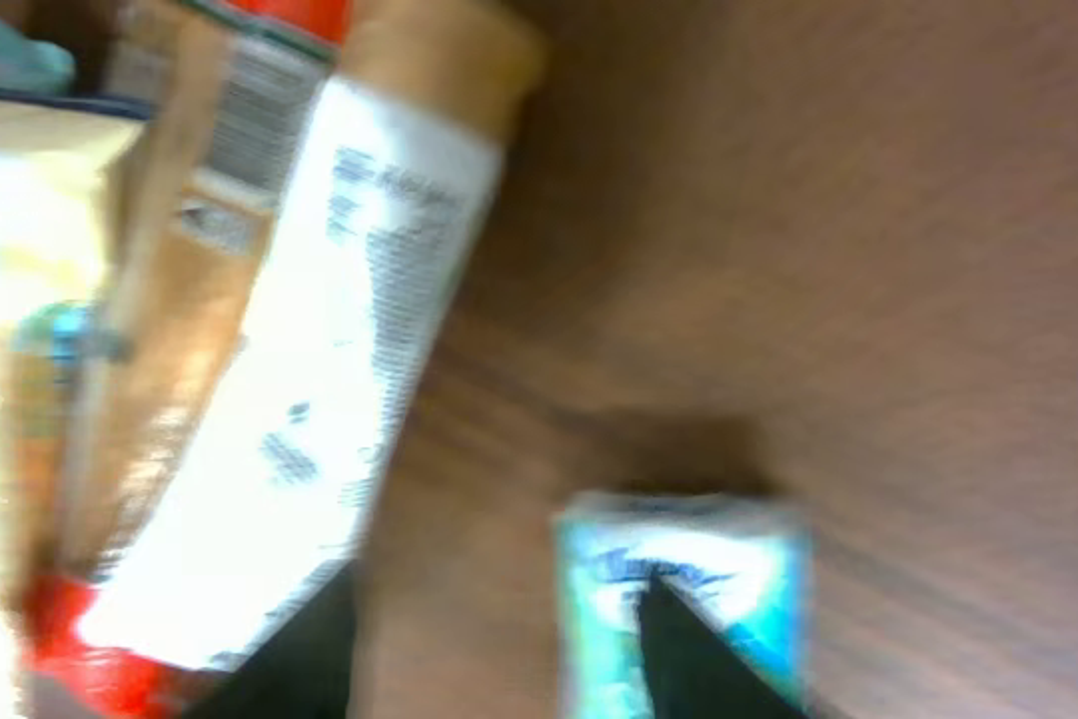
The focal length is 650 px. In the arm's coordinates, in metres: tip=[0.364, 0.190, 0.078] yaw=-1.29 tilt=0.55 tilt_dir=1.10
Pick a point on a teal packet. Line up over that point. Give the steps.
Teal packet: pixel (721, 546)
Going straight down, the gripper lands at: (630, 469)
Gap right in the image: about 0.027 m
Gap up in the image: about -0.009 m
Image right, in the arm's axes = (cos(yaw), sin(yaw)) = (cos(-1.29), sin(-1.29)) = (0.277, -0.961)
Image up, in the arm's axes = (-sin(yaw), cos(yaw)) = (0.961, 0.277)
Move = gap right * image right + gap up * image up = 0.027 * (0.277, -0.961) + (-0.009) * (0.961, 0.277) = (-0.001, -0.028) m
Target = tip + move = (0.364, 0.190) + (-0.001, -0.028) = (0.363, 0.162) m
Distance to move = sqrt((-0.001)^2 + (-0.028)^2) = 0.028 m
Already lined up (within 0.02 m)? 0.028 >= 0.02, so no
